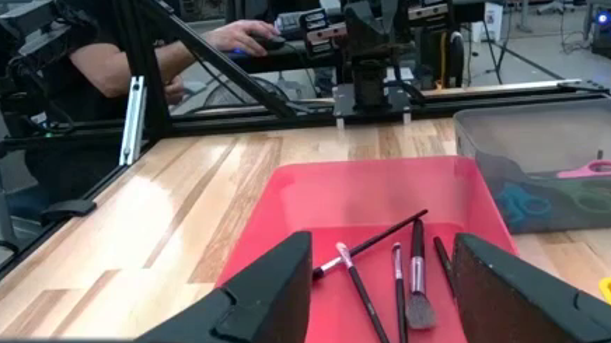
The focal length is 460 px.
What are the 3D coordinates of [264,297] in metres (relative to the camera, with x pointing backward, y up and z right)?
(-0.073, -0.020, -0.006)

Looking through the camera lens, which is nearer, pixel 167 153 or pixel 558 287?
pixel 558 287

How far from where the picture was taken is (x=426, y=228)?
16.79 inches

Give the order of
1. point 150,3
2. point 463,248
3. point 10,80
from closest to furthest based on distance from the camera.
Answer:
point 463,248 → point 150,3 → point 10,80

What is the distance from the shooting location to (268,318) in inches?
2.70

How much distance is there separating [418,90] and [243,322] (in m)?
0.756

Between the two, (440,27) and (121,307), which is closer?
(121,307)

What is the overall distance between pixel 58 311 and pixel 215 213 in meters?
0.178

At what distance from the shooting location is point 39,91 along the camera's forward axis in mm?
799

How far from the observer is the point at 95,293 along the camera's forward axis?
40.5cm

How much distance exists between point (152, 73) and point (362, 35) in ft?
1.272

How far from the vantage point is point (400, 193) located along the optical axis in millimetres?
431

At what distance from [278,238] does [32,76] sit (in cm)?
59.8

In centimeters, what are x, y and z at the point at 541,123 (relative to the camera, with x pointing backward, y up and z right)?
(-48.6, 5.3, 26.2)

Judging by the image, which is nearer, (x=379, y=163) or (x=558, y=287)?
(x=558, y=287)

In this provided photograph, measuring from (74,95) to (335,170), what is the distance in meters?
0.674

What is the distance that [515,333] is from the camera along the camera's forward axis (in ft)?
0.235

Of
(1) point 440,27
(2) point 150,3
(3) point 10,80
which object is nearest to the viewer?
(1) point 440,27

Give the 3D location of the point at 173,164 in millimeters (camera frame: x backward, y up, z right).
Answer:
(-672, 10, -188)

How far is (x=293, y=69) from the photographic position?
3.945 ft

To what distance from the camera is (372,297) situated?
34.8 cm

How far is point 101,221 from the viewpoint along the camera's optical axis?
1.747ft
